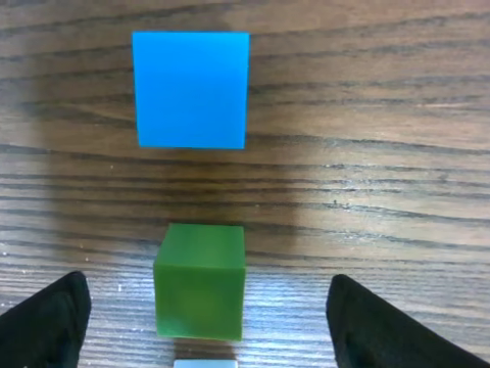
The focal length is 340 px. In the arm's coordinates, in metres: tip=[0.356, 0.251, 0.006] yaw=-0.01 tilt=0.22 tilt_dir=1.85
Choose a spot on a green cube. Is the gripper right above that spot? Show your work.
Green cube: pixel (199, 268)
Going straight down, the gripper lands at: (207, 290)
Offset right in the image ≈ -0.002 m
Offset up in the image ≈ 0.010 m
Image right, in the arm's axes = (cos(yaw), sin(yaw)) = (cos(-0.01), sin(-0.01)) = (1.000, -0.010)
Image up, in the arm's axes = (-sin(yaw), cos(yaw)) = (0.010, 1.000)
Move = offset right · image right + offset up · image up = -0.002 · (1.000, -0.010) + 0.010 · (0.010, 1.000) = (-0.002, 0.010) m
New position = tip + move = (0.356, 0.251) + (-0.002, 0.010) = (0.354, 0.261) m
Length of the move = √((-0.002)² + 0.010²) = 0.010 m
Lined up (within 0.02 m)? 0.010 < 0.02, so yes
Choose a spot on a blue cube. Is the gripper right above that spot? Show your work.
Blue cube: pixel (191, 89)
Going straight down, the gripper lands at: (207, 290)
Offset right in the image ≈ -0.005 m
Offset up in the image ≈ 0.057 m
Image right, in the arm's axes = (cos(yaw), sin(yaw)) = (cos(-0.01), sin(-0.01)) = (1.000, -0.010)
Image up, in the arm's axes = (-sin(yaw), cos(yaw)) = (0.010, 1.000)
Move = offset right · image right + offset up · image up = -0.005 · (1.000, -0.010) + 0.057 · (0.010, 1.000) = (-0.004, 0.057) m
New position = tip + move = (0.356, 0.251) + (-0.004, 0.057) = (0.352, 0.308) m
Length of the move = √((-0.004)² + 0.057²) = 0.057 m
Lined up (within 0.02 m)? 0.057 ≥ 0.02, so no
